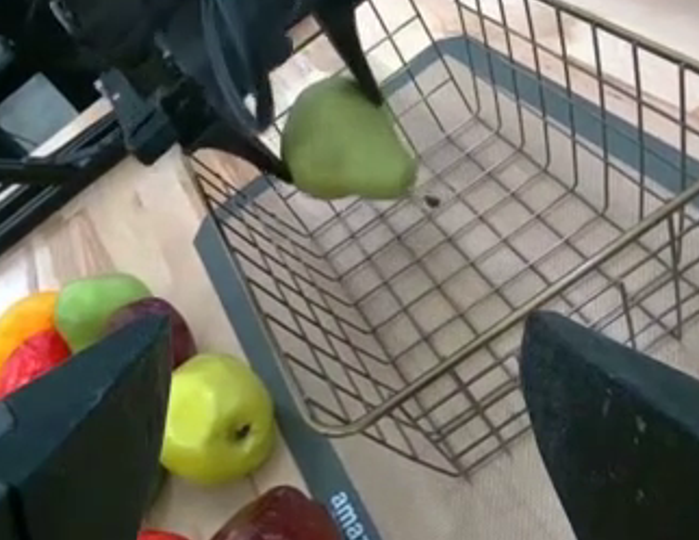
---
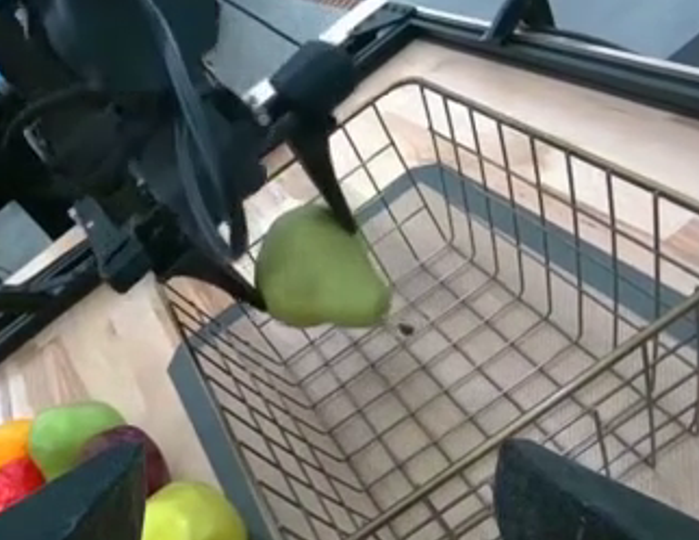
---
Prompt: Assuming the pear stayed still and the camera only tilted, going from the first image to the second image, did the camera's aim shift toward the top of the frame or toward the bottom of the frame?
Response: toward the top of the frame

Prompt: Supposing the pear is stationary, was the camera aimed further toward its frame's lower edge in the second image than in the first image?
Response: no

